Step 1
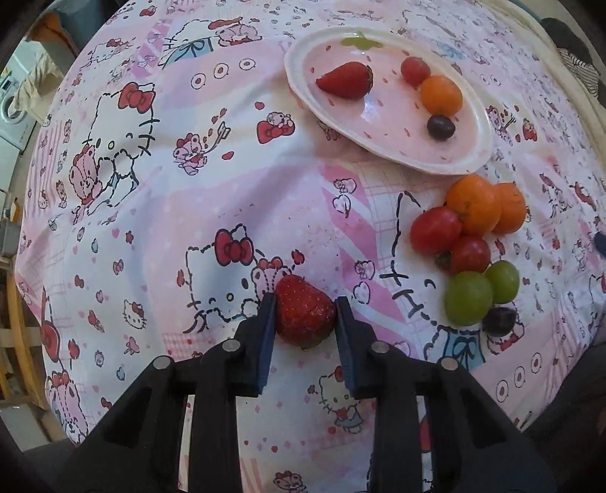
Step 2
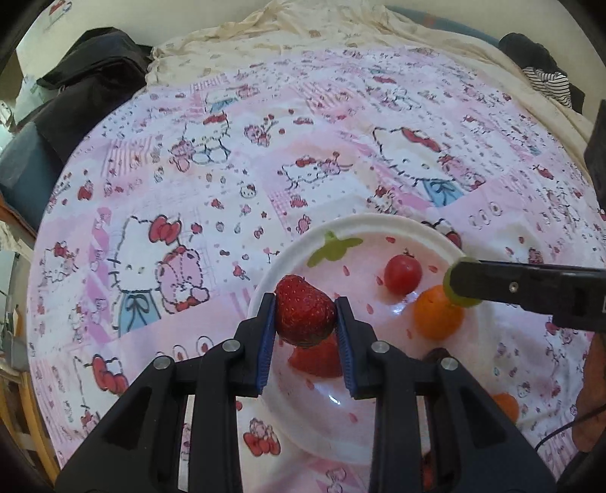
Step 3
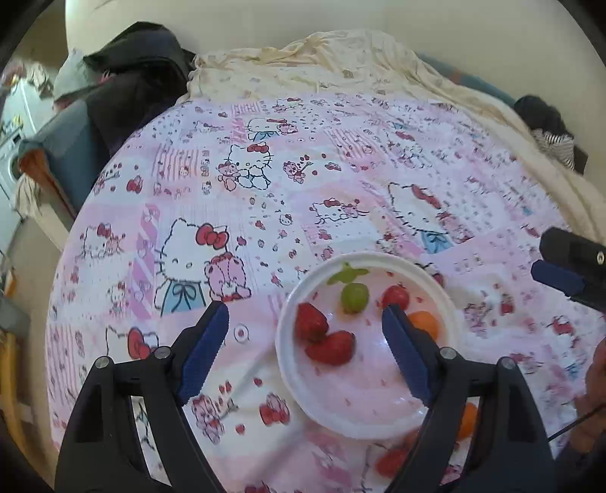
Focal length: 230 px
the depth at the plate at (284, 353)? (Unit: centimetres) 18.9 cm
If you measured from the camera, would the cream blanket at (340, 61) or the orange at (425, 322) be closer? the orange
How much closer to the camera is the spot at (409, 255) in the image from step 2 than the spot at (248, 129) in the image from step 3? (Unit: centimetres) 26.1 cm
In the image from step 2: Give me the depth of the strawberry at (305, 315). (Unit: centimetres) 10.3 cm
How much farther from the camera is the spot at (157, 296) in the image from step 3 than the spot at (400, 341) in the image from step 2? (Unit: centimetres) 4.1 cm
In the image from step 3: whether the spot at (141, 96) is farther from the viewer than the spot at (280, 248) yes
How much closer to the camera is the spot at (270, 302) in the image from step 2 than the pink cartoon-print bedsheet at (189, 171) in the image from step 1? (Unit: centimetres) 3.1 cm
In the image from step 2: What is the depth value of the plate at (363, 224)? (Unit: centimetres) 19.7 cm
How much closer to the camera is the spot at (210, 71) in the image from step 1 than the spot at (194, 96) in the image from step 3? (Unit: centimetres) 41.4 cm
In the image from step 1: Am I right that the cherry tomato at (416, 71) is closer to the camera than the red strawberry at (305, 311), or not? no
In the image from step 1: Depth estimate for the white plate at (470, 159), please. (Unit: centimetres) 14.3 cm
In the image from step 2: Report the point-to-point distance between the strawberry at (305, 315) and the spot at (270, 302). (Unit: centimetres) 1.7 cm
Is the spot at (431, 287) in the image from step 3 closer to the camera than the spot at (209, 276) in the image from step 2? no
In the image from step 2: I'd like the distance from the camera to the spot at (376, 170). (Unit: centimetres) 22.6 cm
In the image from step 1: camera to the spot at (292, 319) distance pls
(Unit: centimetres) 10.5 cm
